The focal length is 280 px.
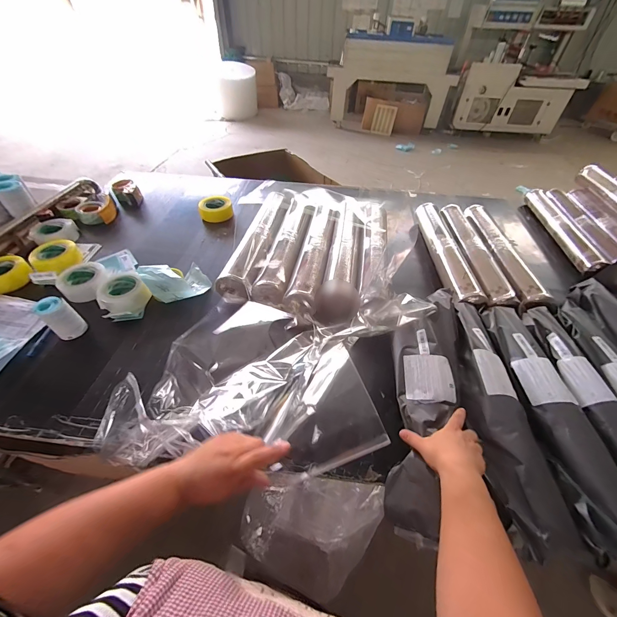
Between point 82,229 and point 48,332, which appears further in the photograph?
point 82,229

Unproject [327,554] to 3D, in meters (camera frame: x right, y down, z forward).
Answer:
(0.032, 0.426, 0.491)

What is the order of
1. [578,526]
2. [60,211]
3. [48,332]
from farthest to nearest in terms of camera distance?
[60,211]
[48,332]
[578,526]

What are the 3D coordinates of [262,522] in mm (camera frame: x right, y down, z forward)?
(-82, 384, 507)

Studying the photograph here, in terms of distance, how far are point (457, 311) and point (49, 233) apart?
3.655ft

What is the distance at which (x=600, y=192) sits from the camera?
113.7cm

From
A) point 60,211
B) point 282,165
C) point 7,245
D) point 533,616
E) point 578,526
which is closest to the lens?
point 533,616

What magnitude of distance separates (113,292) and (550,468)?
1.02 m

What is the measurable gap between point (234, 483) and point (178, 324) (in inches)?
17.87

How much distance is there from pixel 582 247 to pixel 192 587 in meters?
1.39

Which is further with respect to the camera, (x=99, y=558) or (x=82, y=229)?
(x=82, y=229)

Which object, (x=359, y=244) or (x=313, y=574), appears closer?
(x=313, y=574)

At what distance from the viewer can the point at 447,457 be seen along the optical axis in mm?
441

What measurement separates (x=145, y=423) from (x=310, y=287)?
47.3cm

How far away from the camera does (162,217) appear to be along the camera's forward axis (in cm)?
102.3

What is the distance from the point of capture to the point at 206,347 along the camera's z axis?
0.54m

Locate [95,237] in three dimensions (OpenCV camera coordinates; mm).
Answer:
(-673, -225, 897)

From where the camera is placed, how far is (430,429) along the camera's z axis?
53.0 centimetres

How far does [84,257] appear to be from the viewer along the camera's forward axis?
807 millimetres

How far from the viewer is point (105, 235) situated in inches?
36.11

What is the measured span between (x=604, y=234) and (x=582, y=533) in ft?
3.50

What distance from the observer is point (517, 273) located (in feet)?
2.76

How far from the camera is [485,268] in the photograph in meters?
0.85
